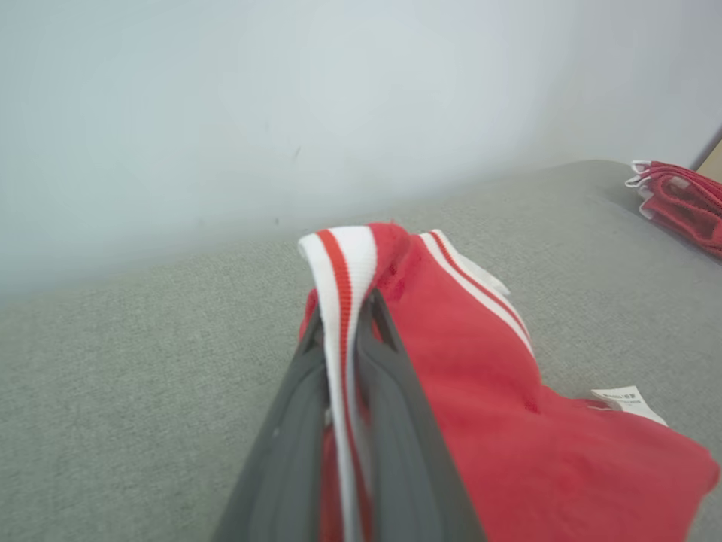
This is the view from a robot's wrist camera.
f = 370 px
The segment joining the spot at pixel (x=226, y=281) and the grey cushion at (x=51, y=391) has a length of 12.2 cm.
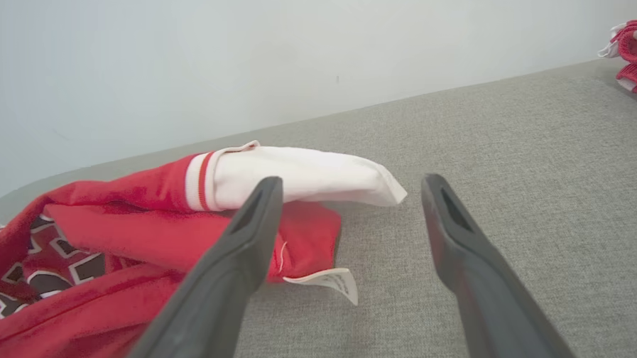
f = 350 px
The segment joining the small white label at (x=328, y=282) and the jersey at (x=123, y=228) has a length of 12.1 cm.
